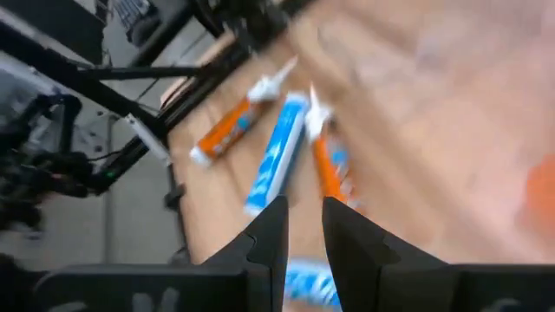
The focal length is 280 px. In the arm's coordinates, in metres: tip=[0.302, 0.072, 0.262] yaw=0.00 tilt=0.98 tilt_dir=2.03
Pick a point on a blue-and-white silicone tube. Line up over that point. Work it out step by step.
Blue-and-white silicone tube: at (264, 191)
Where the gripper would land: (421, 270)
Gap right in the picture ~ -0.188 m
Gap up in the picture ~ 0.118 m
Picture right, in the arm's axes = (cos(yaw), sin(yaw)) = (cos(0.00), sin(0.00)) = (1.000, 0.000)
Picture up, in the arm's axes = (-sin(yaw), cos(yaw)) = (0.000, 1.000)
Move = gap right * picture right + gap up * picture up = -0.188 * (1.000, 0.000) + 0.118 * (0.000, 1.000) = (-0.188, 0.118) m
Goal = tip + move = (0.302, 0.072) + (-0.188, 0.118) = (0.114, 0.190) m
Distance to move = sqrt((-0.188)**2 + 0.118**2) = 0.222 m
Already lined up (within 0.02 m)? 0.222 >= 0.02, so no
